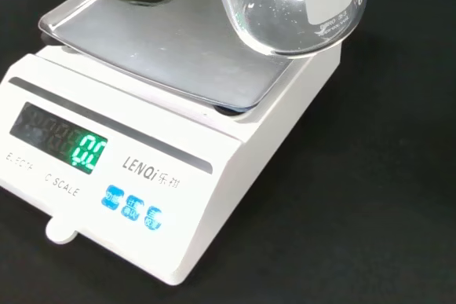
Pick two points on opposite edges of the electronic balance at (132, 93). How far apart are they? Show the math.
Actual size ≈ 18.5 cm
Opposite edges: (40, 27), (254, 180)
Size in the image = √((254 − 40)² + (180 − 27)²) = 263 px
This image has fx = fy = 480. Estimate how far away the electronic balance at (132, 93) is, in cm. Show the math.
Distance = focal length × actual size / size in the image = 480 × 18.5 / 263 = 33.8 cm
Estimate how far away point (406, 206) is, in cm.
32.8
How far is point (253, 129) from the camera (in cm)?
30.4
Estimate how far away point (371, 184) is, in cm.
34.2
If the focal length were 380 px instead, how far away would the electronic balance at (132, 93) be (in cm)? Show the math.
Distance = focal length × actual size / size in the image = 380 × 18.5 / 263 = 26.7 cm
